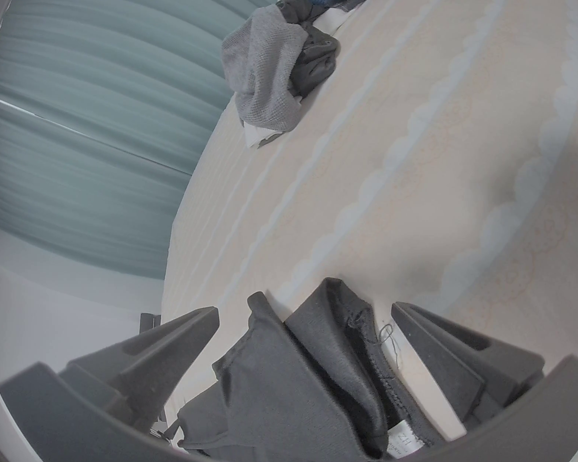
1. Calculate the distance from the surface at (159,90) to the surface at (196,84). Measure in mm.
That's roughly 269 mm.
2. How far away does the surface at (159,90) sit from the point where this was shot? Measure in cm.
Roughly 98.7 cm from the viewpoint.
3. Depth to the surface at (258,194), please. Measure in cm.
Approximately 25.5 cm.
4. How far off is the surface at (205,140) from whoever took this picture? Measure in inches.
52.7 in.
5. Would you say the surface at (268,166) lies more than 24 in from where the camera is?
No.
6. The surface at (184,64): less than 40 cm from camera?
No.
